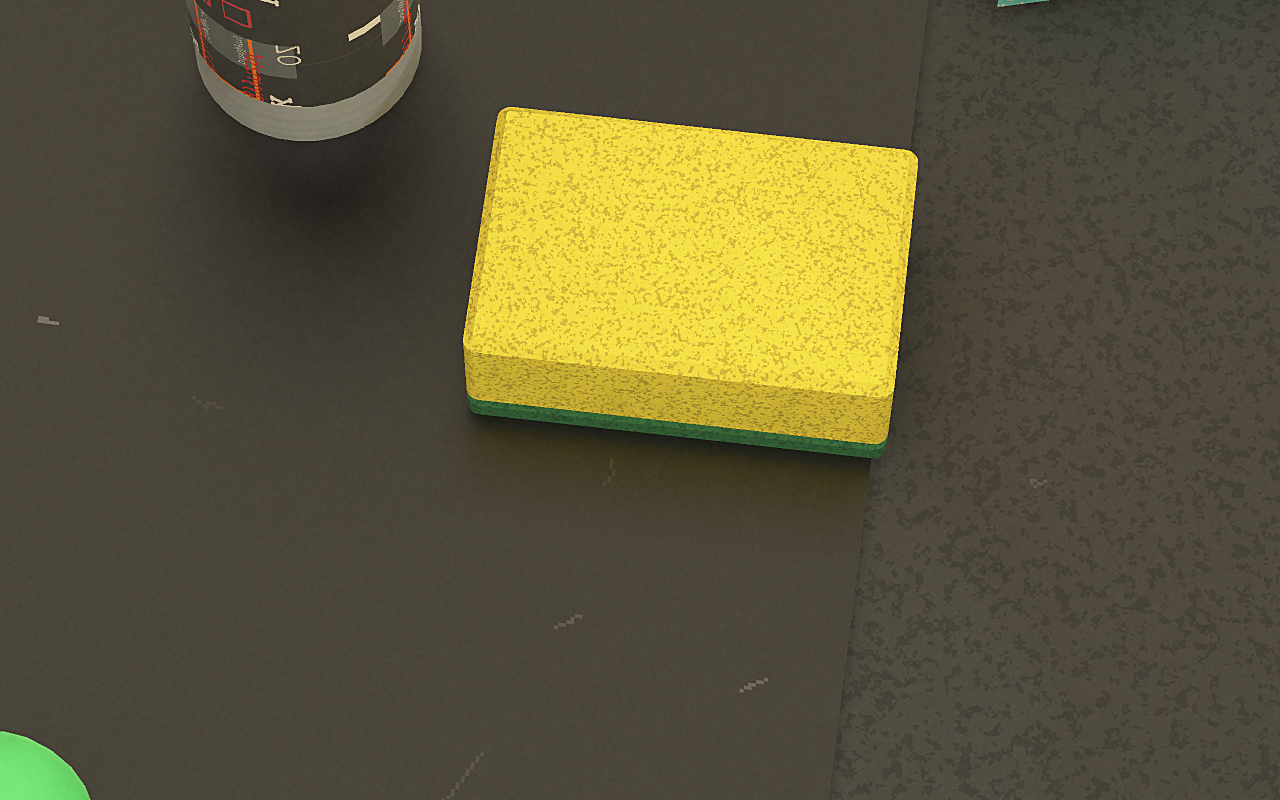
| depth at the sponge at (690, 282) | 34.0 in |
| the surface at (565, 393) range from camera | 34.3 in |
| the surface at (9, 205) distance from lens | 35.7 in |
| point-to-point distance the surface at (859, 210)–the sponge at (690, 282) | 1.5 in |
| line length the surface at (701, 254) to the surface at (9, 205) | 6.0 in |
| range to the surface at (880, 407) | 33.8 in |
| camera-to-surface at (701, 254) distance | 34.1 in |
